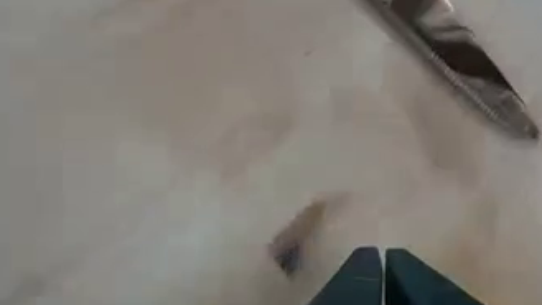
How far does the camera sit from the spot at pixel [191, 61]?
(a) 10.2 cm
(b) 20.5 cm
(c) 14.5 cm
a
I need to know if the spot at pixel [79, 107] is closer than 20 cm to the camera.
(a) Yes
(b) No
a
Can you tell how far the spot at pixel [381, 45] is from the camera?
(a) 20.0 cm
(b) 12.3 cm
b
The spot at pixel [264, 20] is less than 24 cm from camera, true?
(a) Yes
(b) No
a
From where this photo was taken, how far away is the spot at pixel [68, 234]?
(a) 34.5 cm
(b) 8.9 cm
(c) 17.5 cm
(d) 4.5 cm
b
